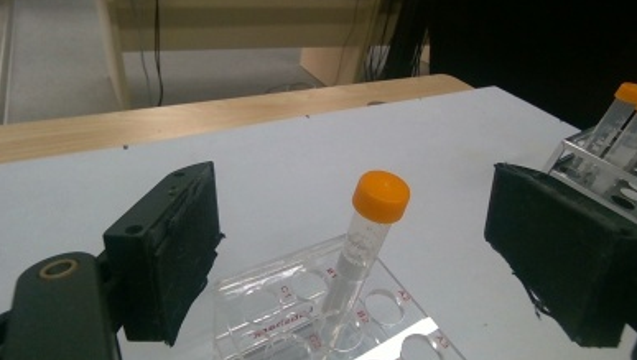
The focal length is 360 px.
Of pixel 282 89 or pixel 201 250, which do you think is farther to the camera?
pixel 282 89

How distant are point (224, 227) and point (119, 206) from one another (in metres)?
0.081

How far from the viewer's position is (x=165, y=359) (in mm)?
189

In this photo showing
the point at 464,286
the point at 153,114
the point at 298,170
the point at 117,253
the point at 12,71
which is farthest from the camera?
the point at 12,71

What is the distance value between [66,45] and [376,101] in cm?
238.9

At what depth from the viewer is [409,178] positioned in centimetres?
36.4

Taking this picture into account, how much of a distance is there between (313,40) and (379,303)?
168.5cm

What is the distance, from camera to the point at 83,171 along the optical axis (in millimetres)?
290

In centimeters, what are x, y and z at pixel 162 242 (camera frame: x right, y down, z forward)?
(-2.9, 1.2, 6.6)

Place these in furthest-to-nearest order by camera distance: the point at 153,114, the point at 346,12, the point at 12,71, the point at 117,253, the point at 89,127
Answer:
1. the point at 12,71
2. the point at 346,12
3. the point at 153,114
4. the point at 89,127
5. the point at 117,253

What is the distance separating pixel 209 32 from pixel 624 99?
144.2cm

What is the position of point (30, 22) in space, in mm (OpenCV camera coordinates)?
(-1932, -1061, 2356)

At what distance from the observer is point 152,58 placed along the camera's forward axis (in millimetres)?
1580

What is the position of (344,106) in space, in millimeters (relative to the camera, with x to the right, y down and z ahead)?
(38, -107, 517)

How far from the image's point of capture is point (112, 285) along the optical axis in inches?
2.48

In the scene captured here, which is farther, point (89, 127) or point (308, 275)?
point (89, 127)

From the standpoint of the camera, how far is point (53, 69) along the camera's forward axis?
1.876 meters

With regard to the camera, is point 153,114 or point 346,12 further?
point 346,12

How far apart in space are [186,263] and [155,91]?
70.77 inches

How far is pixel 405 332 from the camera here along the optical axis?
15.0 centimetres

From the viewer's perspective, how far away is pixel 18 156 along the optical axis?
0.317 meters

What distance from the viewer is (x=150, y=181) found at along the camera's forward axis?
295 mm

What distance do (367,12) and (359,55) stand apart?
8.00 inches
